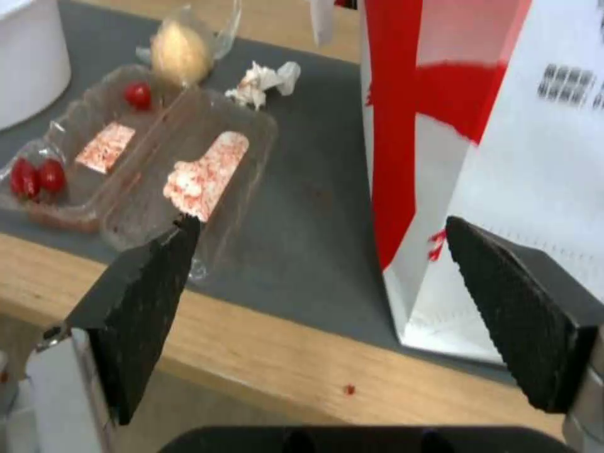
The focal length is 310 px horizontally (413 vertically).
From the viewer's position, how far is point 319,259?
29.5 cm

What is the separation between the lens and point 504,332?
0.10 metres

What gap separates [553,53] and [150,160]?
0.33 meters

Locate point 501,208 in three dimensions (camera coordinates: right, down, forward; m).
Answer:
(0.122, -0.007, 0.189)

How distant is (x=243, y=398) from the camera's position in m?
0.23

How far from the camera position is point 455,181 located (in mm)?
184

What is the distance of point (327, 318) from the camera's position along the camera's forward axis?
0.851 ft

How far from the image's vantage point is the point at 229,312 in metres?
0.25

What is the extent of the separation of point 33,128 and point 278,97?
30.2 cm

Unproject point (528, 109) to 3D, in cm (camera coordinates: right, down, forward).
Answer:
(11.8, -4.5, 16.1)

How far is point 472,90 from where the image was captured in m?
0.16

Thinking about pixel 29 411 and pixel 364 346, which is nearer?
pixel 29 411

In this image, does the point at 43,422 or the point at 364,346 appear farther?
the point at 364,346

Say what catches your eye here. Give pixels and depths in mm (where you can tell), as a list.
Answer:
- clear clamshell tray (148, 167)
- crumpled tissue (265, 81): 427 mm

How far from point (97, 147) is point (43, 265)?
0.11m

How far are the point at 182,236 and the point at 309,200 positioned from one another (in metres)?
0.23

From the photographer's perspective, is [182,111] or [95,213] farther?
[182,111]

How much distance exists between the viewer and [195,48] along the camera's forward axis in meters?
0.42
